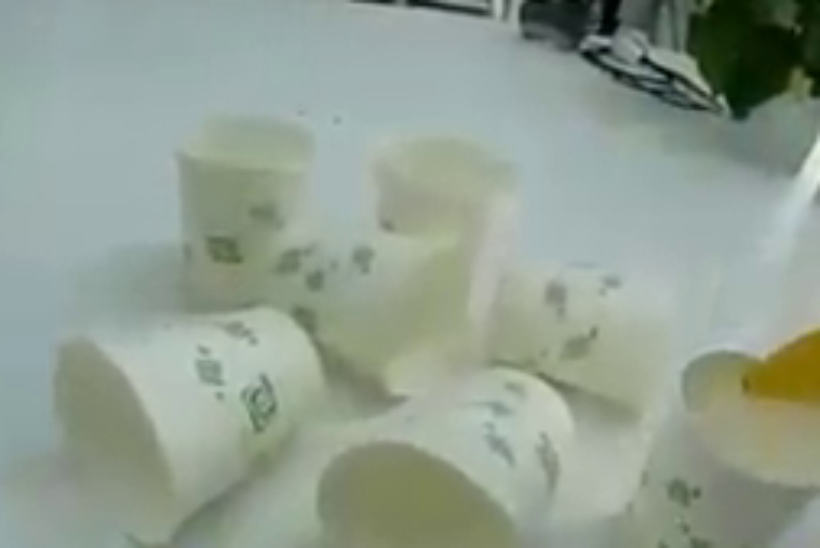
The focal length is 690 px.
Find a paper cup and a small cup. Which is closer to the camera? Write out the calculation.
Paper cup: at (170, 410), depth ~ 18.5 cm
Small cup: at (581, 329), depth ~ 31.0 cm
Depths: 18.5 < 31.0
Closer to the camera: paper cup
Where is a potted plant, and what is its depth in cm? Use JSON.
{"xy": [782, 24], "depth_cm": 70.0}
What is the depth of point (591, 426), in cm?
32.5
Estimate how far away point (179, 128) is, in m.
0.504
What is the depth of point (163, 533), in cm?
19.6
